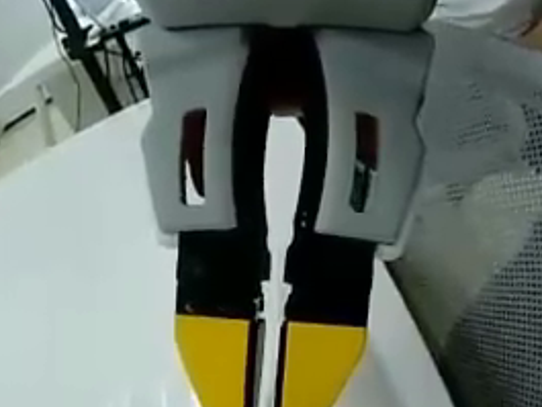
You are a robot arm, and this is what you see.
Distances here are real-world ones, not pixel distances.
### how far the spot at pixel (62, 311) from the spot at pixel (199, 232)
No need to be exact. Tell me briefly.
I get 32 cm.

### how far the spot at pixel (360, 99) from the spot at pixel (489, 405)
No need to be exact. Tell me briefly.
I get 21 cm.

### how far the spot at pixel (60, 152) from the spot at pixel (223, 344)
No need to be exact. Tell me briefly.
I get 71 cm.

### Ranking the spot at pixel (223, 344) and the spot at pixel (489, 405) by distance from the camera, which comes out farther? Tell me briefly.
My answer is the spot at pixel (489, 405).

### How far does the spot at pixel (60, 152) lie from the point of view of this shot? No need to be exact. Tell me briefly.
Estimated at 72 cm.

### Okay, the spot at pixel (360, 99) versus the spot at pixel (62, 311): which one's closer to the camera? Tell me briefly.
Closer: the spot at pixel (360, 99)

